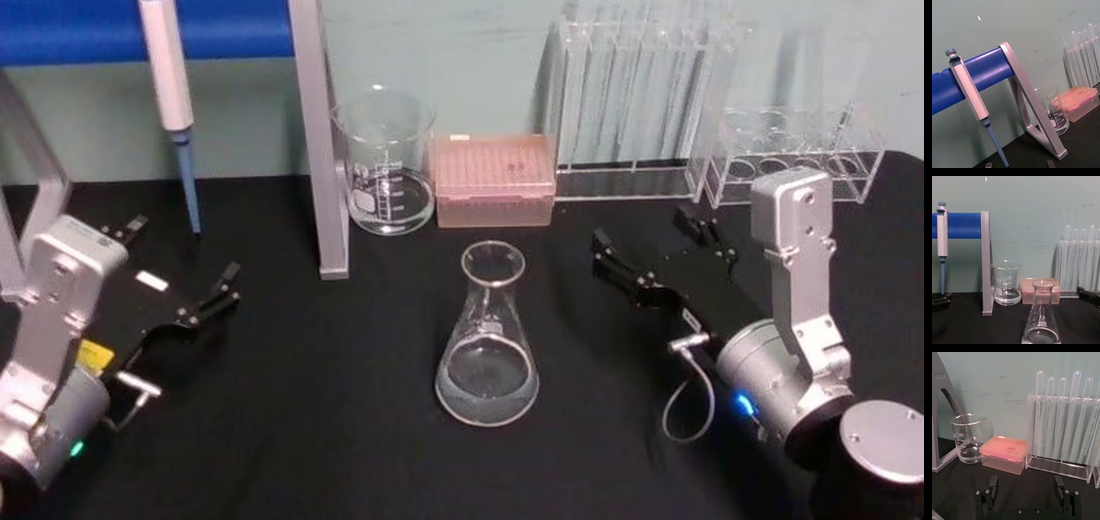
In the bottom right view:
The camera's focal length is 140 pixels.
Depth reading at the test tube rack near 1068,427 (cm)? 34.0cm
Estimate the distance that separates the surface at 1049,409 and the surface at 933,392. Report lengths in cm. 27.3cm
How far is the surface at 989,435 from the test tube rack near 1068,427 (cm)? 23.8cm
Camera distance of the surface at 1065,507 (cm)? 12.3cm
How much farther off is the surface at 1049,409 than the surface at 1039,494 (cm)? 6.0cm
